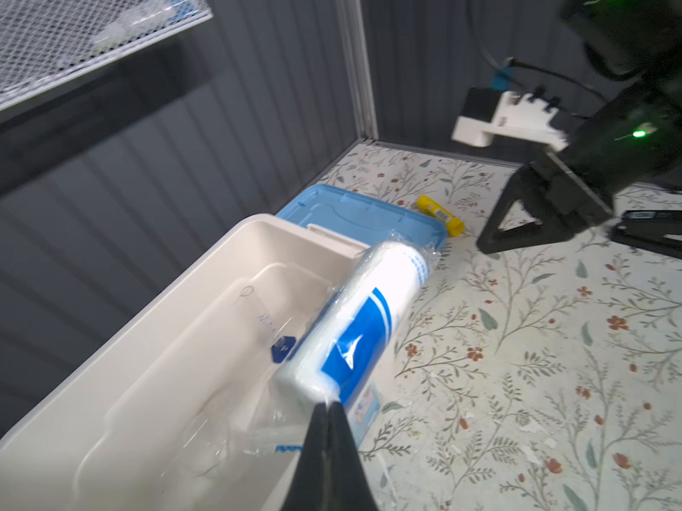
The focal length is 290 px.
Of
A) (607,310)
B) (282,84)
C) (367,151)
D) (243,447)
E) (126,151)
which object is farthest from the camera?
(367,151)

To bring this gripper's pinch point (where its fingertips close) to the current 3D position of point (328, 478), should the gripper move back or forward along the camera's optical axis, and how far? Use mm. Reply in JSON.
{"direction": "back", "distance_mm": 29}

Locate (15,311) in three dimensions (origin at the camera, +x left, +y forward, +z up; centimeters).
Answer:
(46.1, 38.3, -7.3)

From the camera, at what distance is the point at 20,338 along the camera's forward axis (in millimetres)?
396

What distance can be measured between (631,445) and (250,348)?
0.42 meters

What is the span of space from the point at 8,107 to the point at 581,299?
2.108 ft

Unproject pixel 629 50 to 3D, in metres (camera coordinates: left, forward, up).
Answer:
(-0.184, 0.193, 0.123)

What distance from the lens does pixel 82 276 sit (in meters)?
0.43

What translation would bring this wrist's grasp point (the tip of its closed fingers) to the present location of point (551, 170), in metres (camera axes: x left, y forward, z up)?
(-0.163, 0.130, 0.111)

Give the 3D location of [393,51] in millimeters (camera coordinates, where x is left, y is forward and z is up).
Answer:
(-118, 654, 431)

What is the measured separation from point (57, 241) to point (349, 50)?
27.01 inches

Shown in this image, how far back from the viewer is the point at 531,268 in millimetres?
424

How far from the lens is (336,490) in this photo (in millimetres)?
62

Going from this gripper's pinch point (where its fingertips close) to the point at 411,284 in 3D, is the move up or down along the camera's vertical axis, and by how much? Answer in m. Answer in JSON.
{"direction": "up", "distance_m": 0.038}

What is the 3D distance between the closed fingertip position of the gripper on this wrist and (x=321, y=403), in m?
0.007

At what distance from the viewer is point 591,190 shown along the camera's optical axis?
8.51 inches

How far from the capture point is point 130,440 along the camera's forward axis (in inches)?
12.18

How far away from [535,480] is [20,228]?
2.162 ft

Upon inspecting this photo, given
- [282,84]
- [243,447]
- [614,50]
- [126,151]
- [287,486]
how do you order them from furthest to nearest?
[282,84], [126,151], [243,447], [614,50], [287,486]

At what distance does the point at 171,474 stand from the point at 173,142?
1.487ft

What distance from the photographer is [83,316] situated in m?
0.45

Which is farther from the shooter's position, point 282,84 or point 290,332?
point 282,84

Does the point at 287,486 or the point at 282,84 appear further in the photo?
the point at 282,84

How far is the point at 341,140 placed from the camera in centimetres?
78.5

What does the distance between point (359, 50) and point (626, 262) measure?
647 mm

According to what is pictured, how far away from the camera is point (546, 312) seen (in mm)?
379

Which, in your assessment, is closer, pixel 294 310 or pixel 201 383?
pixel 201 383
